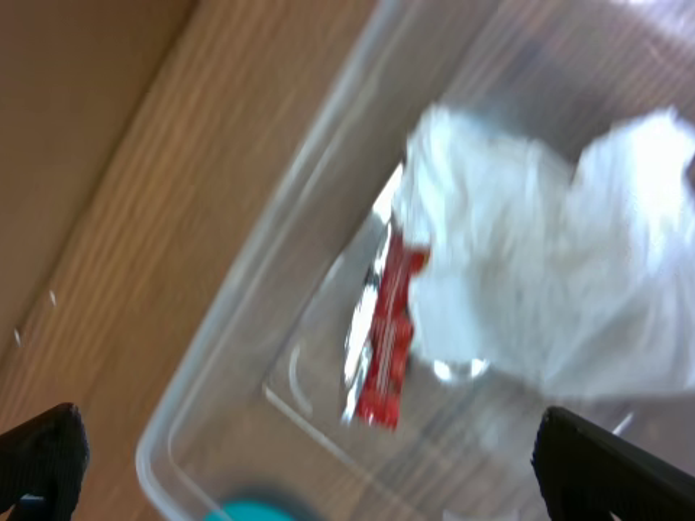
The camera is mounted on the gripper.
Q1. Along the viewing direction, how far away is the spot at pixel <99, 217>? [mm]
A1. It's about 307 millimeters away.

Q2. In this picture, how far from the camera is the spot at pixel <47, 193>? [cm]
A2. Around 27.3 centimeters.

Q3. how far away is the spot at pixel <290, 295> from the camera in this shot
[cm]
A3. The camera is 27.3 centimeters from the spot at pixel <290, 295>.

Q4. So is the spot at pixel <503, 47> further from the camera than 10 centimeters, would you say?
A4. yes

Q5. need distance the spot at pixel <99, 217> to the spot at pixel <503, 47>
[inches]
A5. I get 10.5 inches.

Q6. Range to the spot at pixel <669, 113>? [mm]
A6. Its depth is about 217 millimeters.

